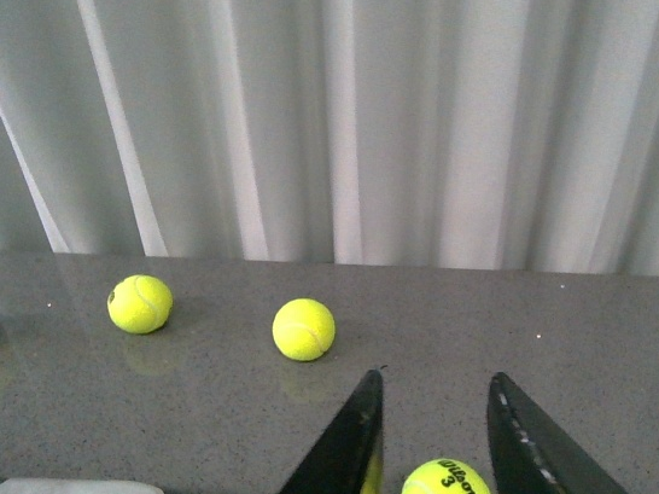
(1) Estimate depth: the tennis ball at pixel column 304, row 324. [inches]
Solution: 19.8
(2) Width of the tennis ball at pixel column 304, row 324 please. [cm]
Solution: 6.5
